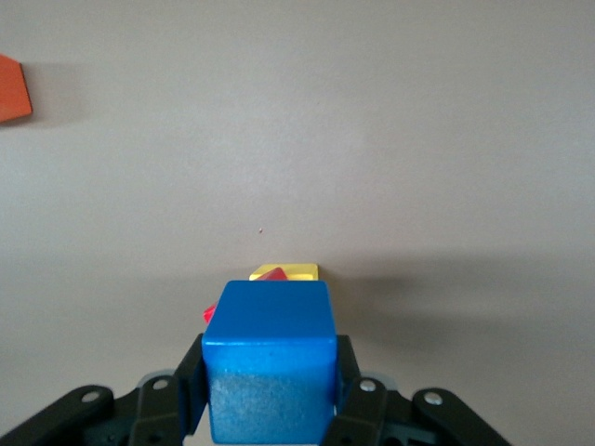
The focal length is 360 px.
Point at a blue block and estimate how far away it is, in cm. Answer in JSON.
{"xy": [270, 359], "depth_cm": 13.1}
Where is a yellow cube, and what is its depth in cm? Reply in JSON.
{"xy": [303, 271], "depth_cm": 28.9}
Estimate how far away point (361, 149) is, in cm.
30.5
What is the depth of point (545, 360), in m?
0.300
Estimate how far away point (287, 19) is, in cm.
30.4
